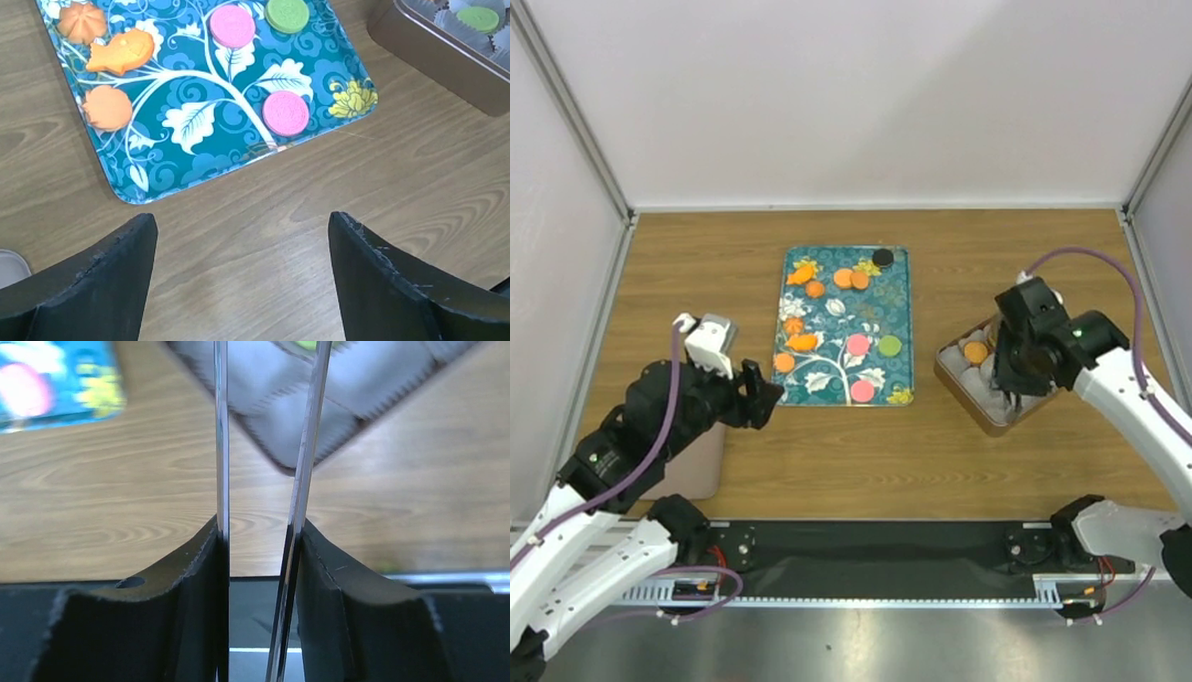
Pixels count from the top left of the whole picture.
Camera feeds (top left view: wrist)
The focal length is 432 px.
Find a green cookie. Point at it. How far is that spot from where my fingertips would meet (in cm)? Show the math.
Where the fingertips would meet: at (240, 223), depth ~ 14.9 cm
Green cookie: at (481, 18), depth ~ 46.6 cm
Forward = object depth - fingertip depth = 46.6 - 14.9 = 31.7 cm
Right of the fingertips ~ 25.9 cm
Down from the fingertips ~ -18.6 cm
Distance = sqrt(forward**2 + right**2 + down**2) = sqrt(31.7**2 + 25.9**2 + (-18.6)**2) = 45.0 cm
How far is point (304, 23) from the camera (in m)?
0.429
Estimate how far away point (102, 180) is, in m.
0.353
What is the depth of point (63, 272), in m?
0.093
